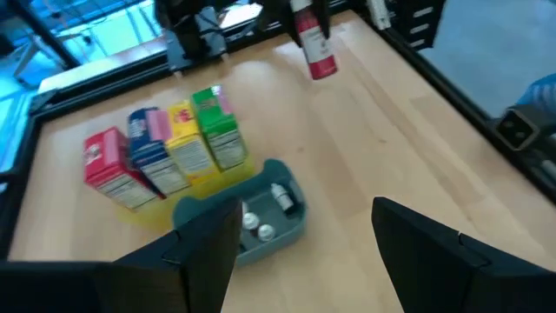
Distance the end effector must still advance to draw level with the white label located at (317, 48)? No need to be exact. Answer in a sentence.
The forward distance from the fingertips along the approach axis to the white label located at (317, 48) is 254mm.
Quick one: is the white label located at (317, 48) leftward of the tool tip?
No
